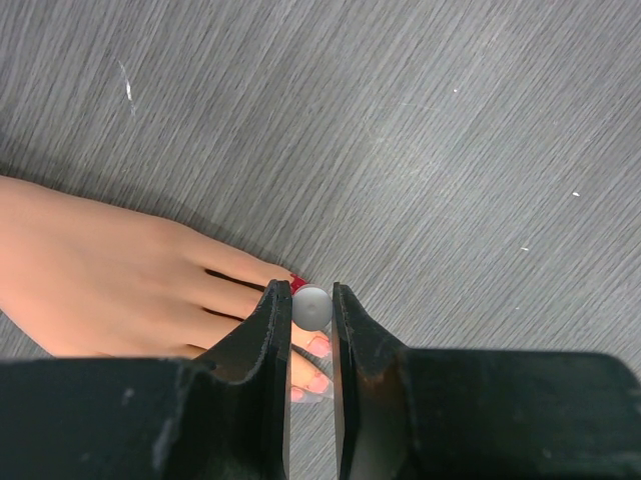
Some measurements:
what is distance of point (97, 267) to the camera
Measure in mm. About 163 mm.
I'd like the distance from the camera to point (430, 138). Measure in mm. About 180 mm.
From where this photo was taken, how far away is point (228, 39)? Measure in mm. About 168 mm.
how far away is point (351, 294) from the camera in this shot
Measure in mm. About 124 mm.
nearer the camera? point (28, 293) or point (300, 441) Point (28, 293).
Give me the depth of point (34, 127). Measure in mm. About 178 mm.
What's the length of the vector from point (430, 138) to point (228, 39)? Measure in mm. About 99 mm.
